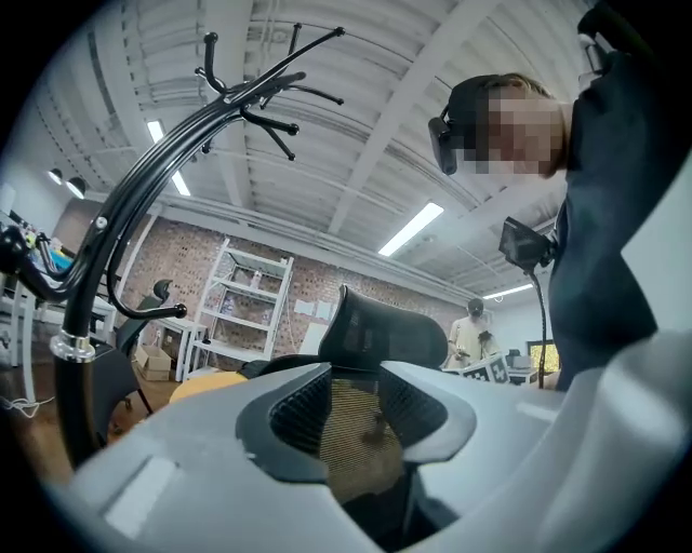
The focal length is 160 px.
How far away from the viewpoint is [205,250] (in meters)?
2.380

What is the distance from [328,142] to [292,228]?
4.928 ft

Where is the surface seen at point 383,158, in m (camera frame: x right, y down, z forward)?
(0.369, -1.410, 1.595)

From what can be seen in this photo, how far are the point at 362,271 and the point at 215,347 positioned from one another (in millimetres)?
2709

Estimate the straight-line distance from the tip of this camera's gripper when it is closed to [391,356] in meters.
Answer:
0.250

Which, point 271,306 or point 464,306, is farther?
point 464,306

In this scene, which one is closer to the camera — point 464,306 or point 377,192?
point 377,192

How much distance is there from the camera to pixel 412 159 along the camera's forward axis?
1530 mm

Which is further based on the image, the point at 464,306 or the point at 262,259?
the point at 464,306

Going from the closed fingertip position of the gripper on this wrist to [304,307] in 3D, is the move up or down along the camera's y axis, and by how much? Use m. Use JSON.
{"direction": "down", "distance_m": 0.393}

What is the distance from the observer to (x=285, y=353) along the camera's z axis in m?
2.382

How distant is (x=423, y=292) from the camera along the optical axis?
361.6 centimetres

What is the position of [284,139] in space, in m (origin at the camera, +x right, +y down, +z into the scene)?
(-0.783, -1.682, 1.505)

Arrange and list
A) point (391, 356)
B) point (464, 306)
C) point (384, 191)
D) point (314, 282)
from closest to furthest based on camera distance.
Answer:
1. point (391, 356)
2. point (384, 191)
3. point (314, 282)
4. point (464, 306)

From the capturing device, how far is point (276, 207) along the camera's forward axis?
2662mm

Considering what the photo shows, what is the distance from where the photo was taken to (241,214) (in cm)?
237.5

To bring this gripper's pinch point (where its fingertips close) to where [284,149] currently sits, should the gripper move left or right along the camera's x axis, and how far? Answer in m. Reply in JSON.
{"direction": "left", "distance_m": 0.184}

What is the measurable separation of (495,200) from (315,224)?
2.914m

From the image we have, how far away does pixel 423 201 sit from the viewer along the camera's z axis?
2.035m

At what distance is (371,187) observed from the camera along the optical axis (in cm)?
200.3

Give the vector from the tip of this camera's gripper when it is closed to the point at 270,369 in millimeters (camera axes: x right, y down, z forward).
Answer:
(-119, 70, 88)

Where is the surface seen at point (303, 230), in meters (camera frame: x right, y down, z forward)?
(-0.786, -0.838, 2.578)

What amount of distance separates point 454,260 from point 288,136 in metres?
3.464

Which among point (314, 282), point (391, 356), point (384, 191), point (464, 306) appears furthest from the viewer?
point (464, 306)

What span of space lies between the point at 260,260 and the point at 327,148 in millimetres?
1684

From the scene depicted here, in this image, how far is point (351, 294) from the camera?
277mm

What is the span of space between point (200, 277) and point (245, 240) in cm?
104.6
